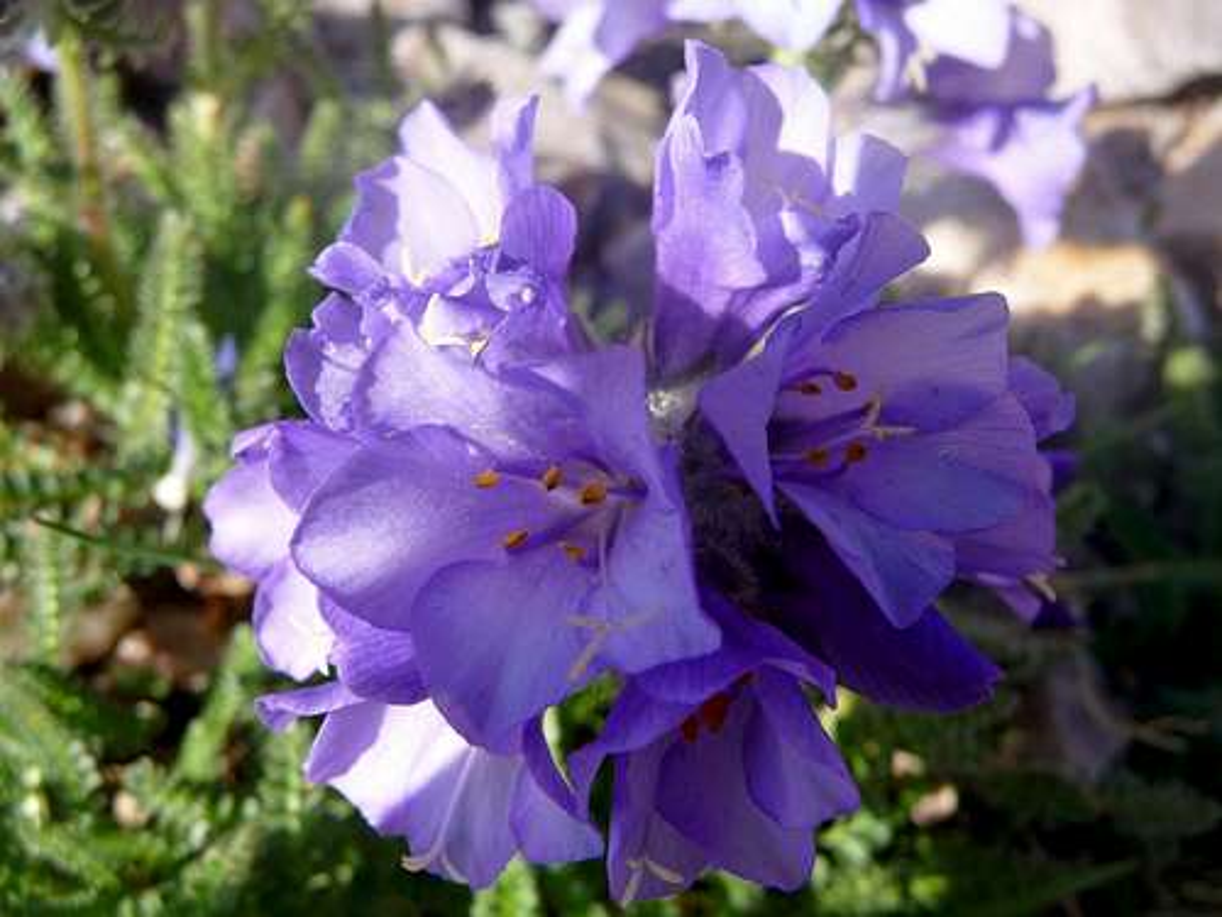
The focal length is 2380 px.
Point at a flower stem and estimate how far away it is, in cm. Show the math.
Location: (89, 162)
Edge pixels: (64, 28), (120, 314)
Span in pixels = √((120 - 64)² + (314 - 28)²) = 291 px
Actual span ≈ 2.8 cm
Distance from the camera = focal length × actual span / span in pixels = 2380 × 2.8 / 291 = 22.9 cm
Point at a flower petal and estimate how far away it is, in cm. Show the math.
Location: (502, 639)
Edge pixels: (448, 715), (563, 556)
Span in pixels = √((563 - 448)² + (715 - 556)²) = 196 px
Actual span ≈ 1.2 cm
Distance from the camera = focal length × actual span / span in pixels = 2380 × 1.2 / 196 = 14.6 cm
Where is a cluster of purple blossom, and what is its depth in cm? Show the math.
Location: (631, 492)
Edge pixels: (272, 720), (998, 301)
Span in pixels = √((998 - 272)² + (720 - 301)²) = 838 px
Actual span ≈ 5.3 cm
Distance from the camera = focal length × actual span / span in pixels = 2380 × 5.3 / 838 = 15.1 cm
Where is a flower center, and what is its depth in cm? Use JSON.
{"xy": [568, 507], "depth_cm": 15.1}
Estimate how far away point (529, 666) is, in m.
0.140
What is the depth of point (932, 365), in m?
0.149
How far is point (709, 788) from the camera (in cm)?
15.3
